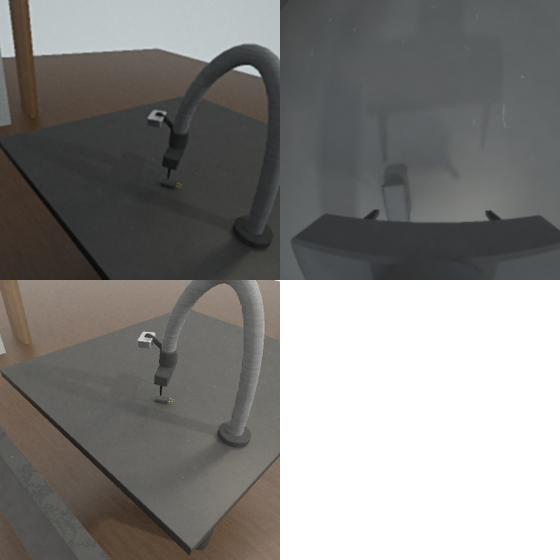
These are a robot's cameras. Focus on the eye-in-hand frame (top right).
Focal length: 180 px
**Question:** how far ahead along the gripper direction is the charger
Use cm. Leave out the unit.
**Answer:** 2.0

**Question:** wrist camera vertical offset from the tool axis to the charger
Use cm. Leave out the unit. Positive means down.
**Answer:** -0.3

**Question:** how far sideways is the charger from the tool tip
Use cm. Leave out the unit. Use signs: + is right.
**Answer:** -3.5

